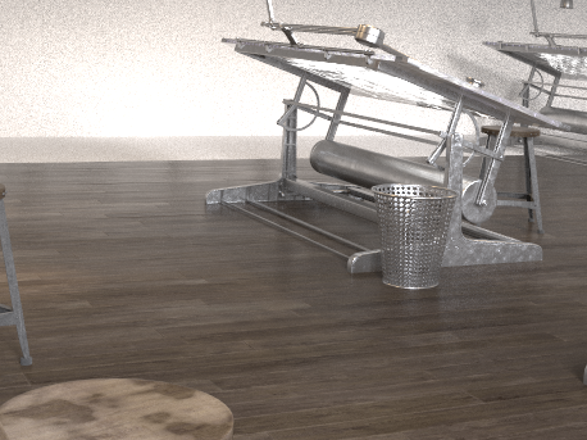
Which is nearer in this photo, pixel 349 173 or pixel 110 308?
pixel 110 308

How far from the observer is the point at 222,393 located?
3.24m

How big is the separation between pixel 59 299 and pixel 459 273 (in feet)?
5.51

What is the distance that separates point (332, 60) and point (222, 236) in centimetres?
100

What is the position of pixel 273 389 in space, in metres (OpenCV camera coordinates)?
(-0.05, 0.47, 3.29)

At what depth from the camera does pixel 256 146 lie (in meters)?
9.14

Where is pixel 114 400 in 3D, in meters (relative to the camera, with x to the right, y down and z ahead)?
(-0.24, 0.24, 1.60)

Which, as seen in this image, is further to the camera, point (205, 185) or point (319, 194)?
point (205, 185)

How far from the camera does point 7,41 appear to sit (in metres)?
8.94

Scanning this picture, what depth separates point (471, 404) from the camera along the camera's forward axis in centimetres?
322

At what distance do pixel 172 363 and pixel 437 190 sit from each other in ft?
6.87

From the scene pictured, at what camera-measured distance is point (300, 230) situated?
5.66m

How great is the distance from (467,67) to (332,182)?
3924 millimetres

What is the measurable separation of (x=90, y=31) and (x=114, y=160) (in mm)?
1733

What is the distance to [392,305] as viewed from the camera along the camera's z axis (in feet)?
14.0

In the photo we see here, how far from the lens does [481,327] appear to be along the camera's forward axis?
402 centimetres

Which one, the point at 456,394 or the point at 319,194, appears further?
the point at 319,194

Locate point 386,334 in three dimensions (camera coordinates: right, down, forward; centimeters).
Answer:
(31, 38, 389)

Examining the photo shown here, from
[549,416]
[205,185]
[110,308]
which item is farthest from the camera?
[205,185]

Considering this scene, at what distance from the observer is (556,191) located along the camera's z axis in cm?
733

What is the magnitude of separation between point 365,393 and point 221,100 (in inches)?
265

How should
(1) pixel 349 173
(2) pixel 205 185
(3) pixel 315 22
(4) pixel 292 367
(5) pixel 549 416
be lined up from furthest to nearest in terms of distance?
(3) pixel 315 22 → (2) pixel 205 185 → (1) pixel 349 173 → (4) pixel 292 367 → (5) pixel 549 416

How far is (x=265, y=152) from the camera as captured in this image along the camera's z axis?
8826mm
